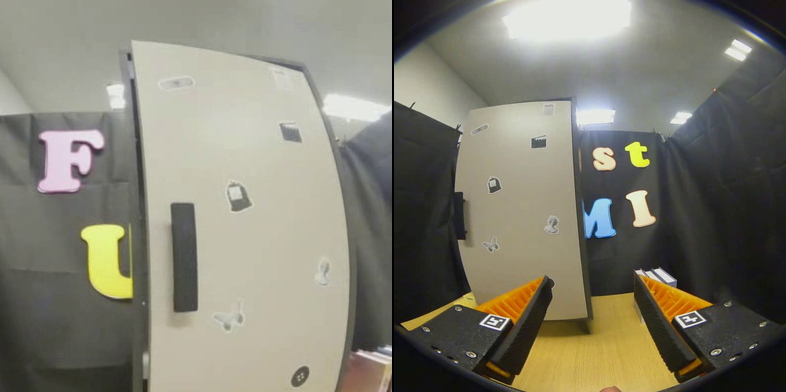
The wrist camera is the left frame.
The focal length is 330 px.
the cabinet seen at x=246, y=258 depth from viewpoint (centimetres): 49
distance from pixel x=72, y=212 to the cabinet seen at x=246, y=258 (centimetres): 94
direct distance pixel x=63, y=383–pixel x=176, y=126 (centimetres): 106
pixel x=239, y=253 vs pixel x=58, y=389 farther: pixel x=58, y=389
